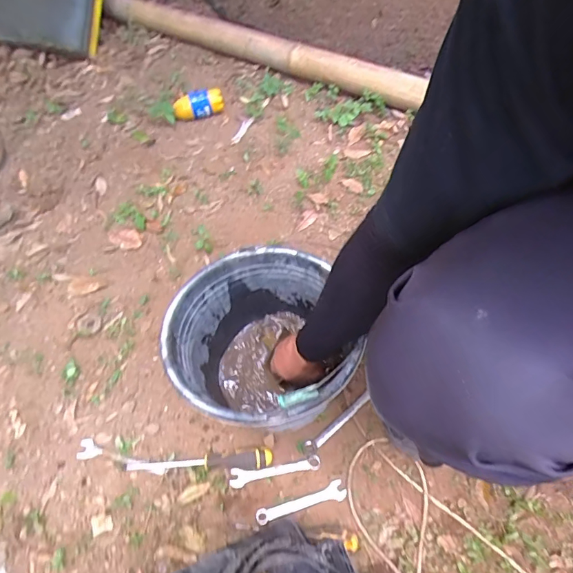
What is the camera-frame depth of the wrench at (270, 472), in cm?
69.7
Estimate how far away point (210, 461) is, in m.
0.67
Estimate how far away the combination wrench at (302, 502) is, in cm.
66.6
